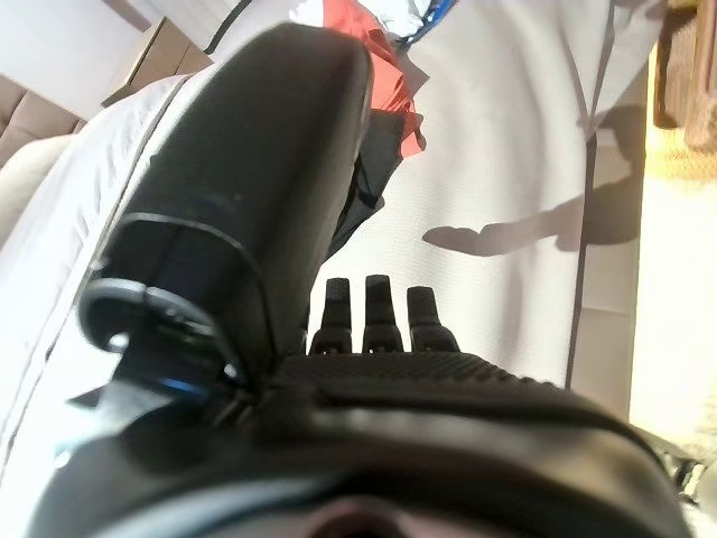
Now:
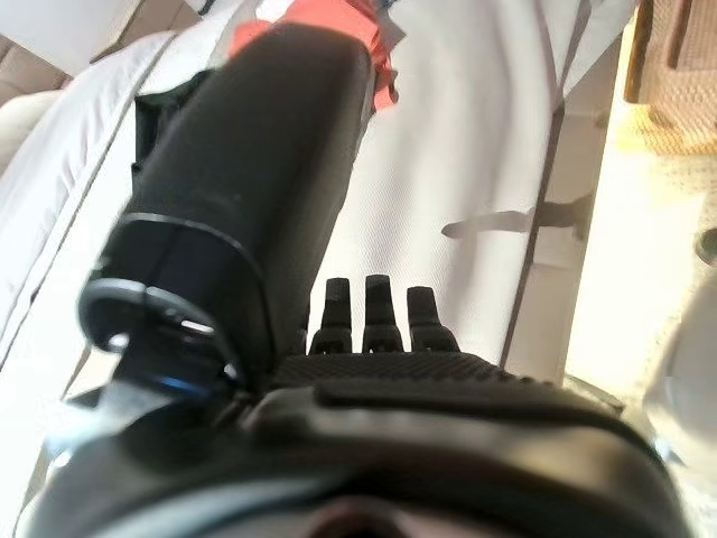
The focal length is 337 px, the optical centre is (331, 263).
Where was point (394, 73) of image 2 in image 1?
[419, 117]
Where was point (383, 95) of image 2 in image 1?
[410, 142]
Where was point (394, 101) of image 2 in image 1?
[422, 148]
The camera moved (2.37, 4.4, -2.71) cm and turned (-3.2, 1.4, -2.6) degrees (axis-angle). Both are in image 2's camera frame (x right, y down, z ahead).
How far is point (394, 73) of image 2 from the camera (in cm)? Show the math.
In image 1: (419, 117)
Lens distortion: small
Without the rotation = (419, 117) rotated by (3.2, -1.4, 2.6) degrees = (419, 99)
Disparity in y = 99 - 73 = 26 px
Pixels from centre = 99 - 263 = -164 px
Depth = (focal length * move down - pixels from centre * move ahead) / disparity = (337 * 4.4 - (-164) * (-2.71)) / 26 = (1482.8 - 444.44) / 26 = 1038.36 / 26 = 39.9 cm
